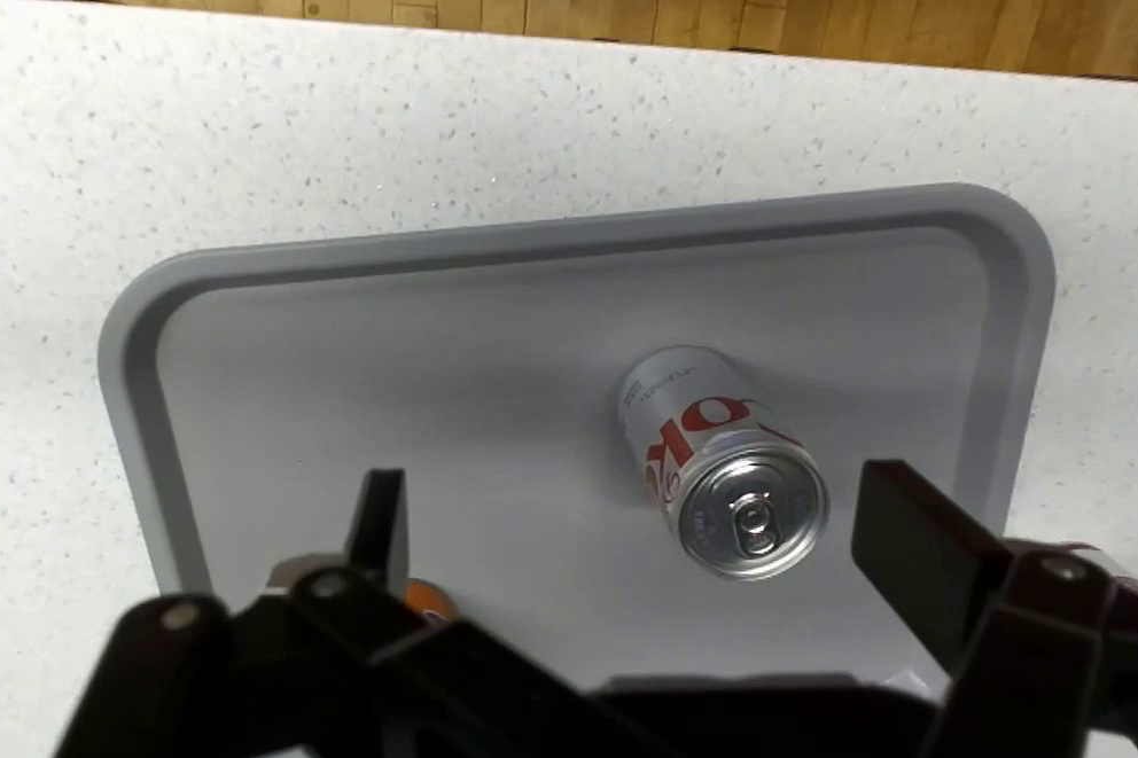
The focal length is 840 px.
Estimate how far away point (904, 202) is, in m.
0.343
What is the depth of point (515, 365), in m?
0.382
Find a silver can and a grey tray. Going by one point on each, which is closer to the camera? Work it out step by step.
Silver can: pixel (708, 440), depth ≈ 29.8 cm
Grey tray: pixel (444, 345), depth ≈ 37.6 cm
Depths: 29.8 < 37.6
Closer to the camera: silver can
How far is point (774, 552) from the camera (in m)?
0.300
